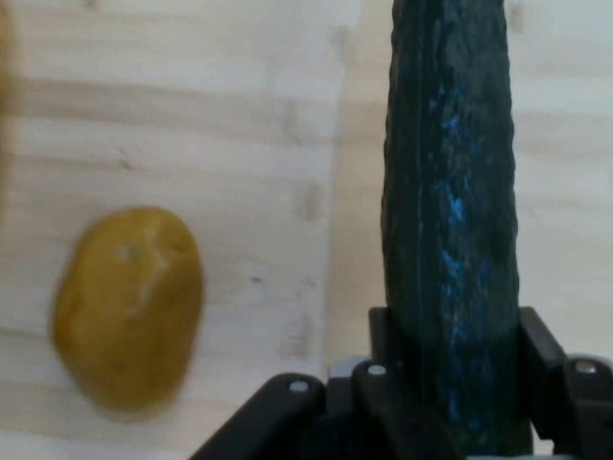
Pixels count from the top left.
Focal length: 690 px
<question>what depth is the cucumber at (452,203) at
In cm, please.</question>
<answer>I'd say 15.8 cm.</answer>
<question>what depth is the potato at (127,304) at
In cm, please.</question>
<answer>I'd say 29.5 cm.</answer>
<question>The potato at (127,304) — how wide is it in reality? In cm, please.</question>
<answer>Somewhere near 6.3 cm.</answer>
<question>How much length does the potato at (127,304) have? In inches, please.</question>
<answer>That's around 3.6 in.</answer>
